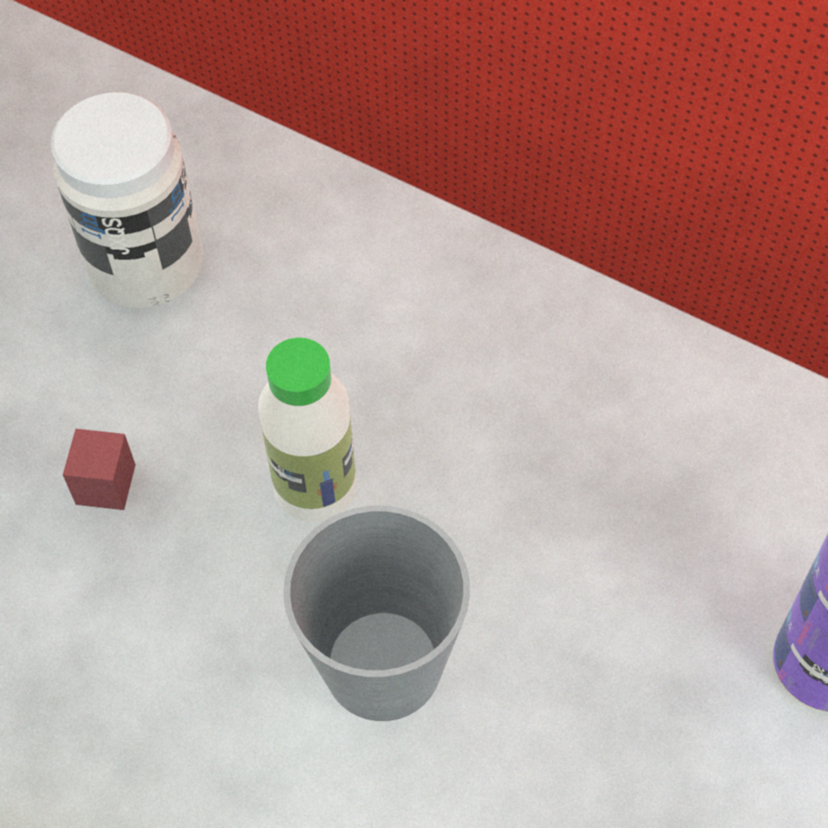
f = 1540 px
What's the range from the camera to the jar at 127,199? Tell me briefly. The jar at 127,199 lies at roughly 79.5 centimeters from the camera.
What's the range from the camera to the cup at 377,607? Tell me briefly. The cup at 377,607 lies at roughly 77.2 centimeters from the camera.
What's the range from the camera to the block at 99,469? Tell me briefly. The block at 99,469 lies at roughly 78.8 centimeters from the camera.
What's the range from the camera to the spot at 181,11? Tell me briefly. The spot at 181,11 lies at roughly 136.2 centimeters from the camera.
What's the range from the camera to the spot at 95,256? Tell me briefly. The spot at 95,256 lies at roughly 83.8 centimeters from the camera.
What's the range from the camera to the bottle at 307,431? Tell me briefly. The bottle at 307,431 lies at roughly 73.2 centimeters from the camera.
